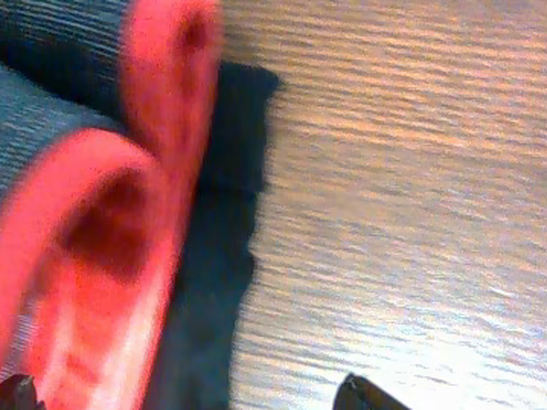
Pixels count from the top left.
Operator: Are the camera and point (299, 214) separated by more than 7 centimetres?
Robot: yes
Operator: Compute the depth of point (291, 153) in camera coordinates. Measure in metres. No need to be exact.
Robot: 0.15
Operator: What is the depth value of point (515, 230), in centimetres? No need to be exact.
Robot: 15
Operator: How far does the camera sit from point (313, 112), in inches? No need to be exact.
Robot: 6
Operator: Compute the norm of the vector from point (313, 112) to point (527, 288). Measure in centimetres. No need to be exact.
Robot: 8
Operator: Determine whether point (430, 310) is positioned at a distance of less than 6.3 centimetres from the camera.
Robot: no
